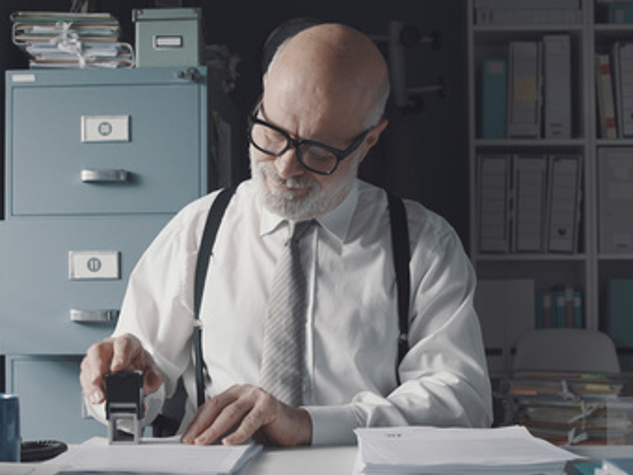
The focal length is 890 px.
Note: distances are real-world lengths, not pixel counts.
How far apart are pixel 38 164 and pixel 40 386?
0.63 meters

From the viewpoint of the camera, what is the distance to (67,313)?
246 cm

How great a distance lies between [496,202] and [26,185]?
5.62ft

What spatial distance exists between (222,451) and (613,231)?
8.38ft

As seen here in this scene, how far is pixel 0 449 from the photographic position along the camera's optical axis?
1042mm

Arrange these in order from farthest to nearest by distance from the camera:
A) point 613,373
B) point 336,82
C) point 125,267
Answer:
1. point 613,373
2. point 125,267
3. point 336,82

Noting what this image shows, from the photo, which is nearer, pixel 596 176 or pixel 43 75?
pixel 43 75

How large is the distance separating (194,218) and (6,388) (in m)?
1.06

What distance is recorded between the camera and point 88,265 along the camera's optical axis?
246 centimetres

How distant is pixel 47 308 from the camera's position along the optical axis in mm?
2470

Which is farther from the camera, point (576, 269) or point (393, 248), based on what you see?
point (576, 269)

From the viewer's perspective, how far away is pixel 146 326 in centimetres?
174

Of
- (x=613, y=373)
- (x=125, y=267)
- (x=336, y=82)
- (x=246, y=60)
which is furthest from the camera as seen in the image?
(x=246, y=60)

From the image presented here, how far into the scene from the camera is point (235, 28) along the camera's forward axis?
12.3 feet

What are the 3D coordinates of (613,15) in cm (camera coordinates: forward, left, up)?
(335, -111, 83)

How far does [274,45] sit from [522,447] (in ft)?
7.52

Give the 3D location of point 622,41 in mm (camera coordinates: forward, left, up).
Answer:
(3433, -1171, 746)

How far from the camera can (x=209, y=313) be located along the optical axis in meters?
1.71

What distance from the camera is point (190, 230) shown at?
5.96 feet

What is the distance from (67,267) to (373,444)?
158cm

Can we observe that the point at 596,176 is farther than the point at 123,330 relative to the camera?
Yes

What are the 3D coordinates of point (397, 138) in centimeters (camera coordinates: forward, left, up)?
(297, -27, 33)

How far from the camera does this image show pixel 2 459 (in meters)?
1.04
